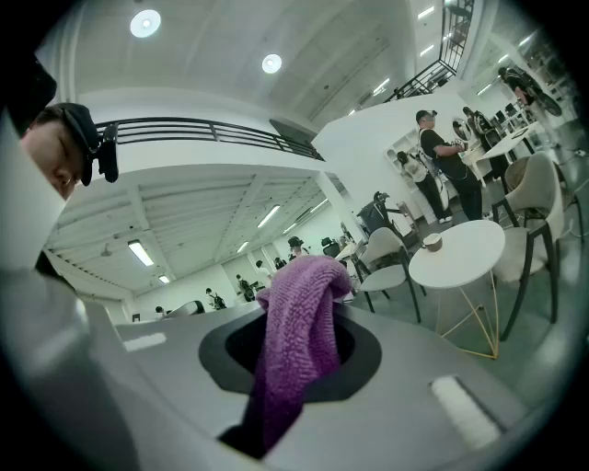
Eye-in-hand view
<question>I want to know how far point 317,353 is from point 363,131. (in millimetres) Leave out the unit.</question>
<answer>3567</answer>
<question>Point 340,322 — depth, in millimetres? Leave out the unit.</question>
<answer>70</answer>
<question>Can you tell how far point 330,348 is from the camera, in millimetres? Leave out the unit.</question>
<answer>65</answer>
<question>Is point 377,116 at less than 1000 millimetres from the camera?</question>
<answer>No</answer>
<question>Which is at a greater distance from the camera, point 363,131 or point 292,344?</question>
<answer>point 363,131</answer>
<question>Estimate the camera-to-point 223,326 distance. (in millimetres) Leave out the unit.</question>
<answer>61</answer>
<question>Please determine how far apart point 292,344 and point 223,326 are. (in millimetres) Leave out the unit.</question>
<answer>37</answer>
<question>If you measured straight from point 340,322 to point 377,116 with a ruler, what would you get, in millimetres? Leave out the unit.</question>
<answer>3626</answer>
